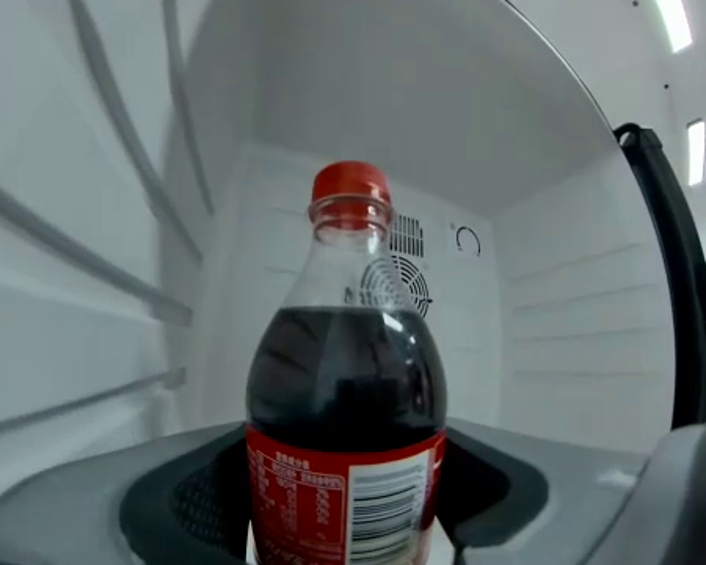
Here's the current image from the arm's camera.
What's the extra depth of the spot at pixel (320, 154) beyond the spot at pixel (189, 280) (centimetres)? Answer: Something like 10.5 centimetres.
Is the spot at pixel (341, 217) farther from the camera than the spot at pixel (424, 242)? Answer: no
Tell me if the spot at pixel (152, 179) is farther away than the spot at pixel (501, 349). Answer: no
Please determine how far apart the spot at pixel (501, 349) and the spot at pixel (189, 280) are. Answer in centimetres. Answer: Somewhere around 35.5 centimetres.
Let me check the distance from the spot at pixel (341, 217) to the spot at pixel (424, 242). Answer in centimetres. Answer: I get 22.9 centimetres.
